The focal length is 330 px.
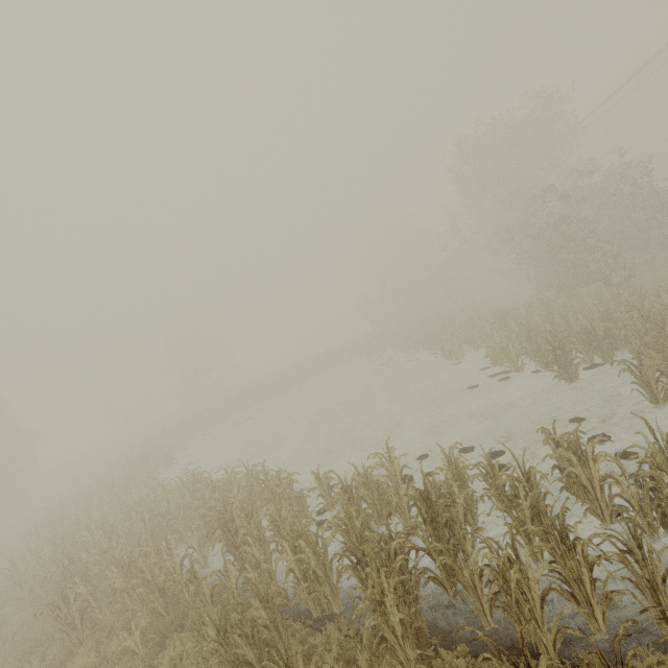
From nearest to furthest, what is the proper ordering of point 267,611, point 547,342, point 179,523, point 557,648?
point 557,648
point 267,611
point 179,523
point 547,342

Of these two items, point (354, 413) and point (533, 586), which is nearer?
point (533, 586)

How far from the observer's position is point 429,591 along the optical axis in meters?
6.04

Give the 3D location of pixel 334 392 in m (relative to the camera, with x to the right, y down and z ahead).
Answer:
(0.04, 4.52, 25.61)

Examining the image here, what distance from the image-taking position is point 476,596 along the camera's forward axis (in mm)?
4934

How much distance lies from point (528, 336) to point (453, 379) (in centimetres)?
486

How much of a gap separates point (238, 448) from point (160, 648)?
14670 millimetres

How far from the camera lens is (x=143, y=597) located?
26.8 ft

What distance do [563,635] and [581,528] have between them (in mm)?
2689

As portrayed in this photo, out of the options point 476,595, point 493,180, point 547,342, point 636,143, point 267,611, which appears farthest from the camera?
point 636,143

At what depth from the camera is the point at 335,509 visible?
388 inches

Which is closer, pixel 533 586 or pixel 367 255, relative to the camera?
pixel 533 586

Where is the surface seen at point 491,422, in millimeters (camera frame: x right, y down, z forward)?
(5515, 3097, 11727)

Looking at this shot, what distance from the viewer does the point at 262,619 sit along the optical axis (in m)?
5.10

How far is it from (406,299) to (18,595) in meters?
33.7

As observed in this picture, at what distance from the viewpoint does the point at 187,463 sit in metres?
22.9

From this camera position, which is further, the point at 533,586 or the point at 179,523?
the point at 179,523

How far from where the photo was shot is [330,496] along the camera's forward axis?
984 centimetres

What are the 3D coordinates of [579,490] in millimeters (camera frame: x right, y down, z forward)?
(4697, 2982, 6383)

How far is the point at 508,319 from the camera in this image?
18.5 m

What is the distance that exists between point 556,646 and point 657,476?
2.85m

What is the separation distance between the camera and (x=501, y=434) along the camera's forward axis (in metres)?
10.6
